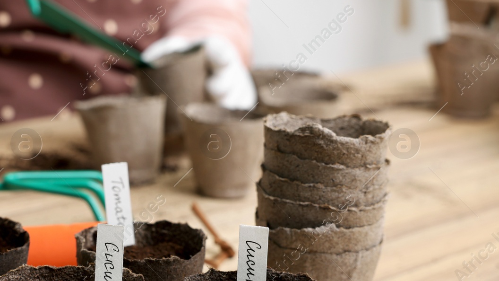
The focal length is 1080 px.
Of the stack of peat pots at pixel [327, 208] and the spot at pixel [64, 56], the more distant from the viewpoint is the spot at pixel [64, 56].
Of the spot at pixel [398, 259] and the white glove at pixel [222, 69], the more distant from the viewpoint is the white glove at pixel [222, 69].
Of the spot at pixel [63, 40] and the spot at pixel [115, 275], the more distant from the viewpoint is the spot at pixel [63, 40].
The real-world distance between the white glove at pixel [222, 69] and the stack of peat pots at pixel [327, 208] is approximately 34.9 centimeters.
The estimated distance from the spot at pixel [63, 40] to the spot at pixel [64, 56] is 1.6 centimeters.
